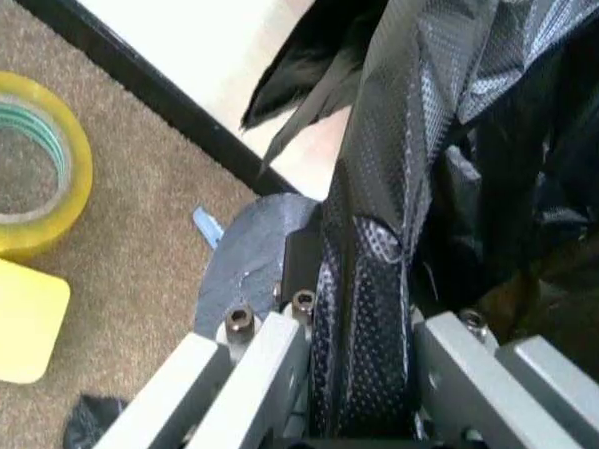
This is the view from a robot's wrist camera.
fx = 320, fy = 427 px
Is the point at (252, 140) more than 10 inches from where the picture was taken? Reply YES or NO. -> YES
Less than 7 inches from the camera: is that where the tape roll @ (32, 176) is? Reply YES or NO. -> NO
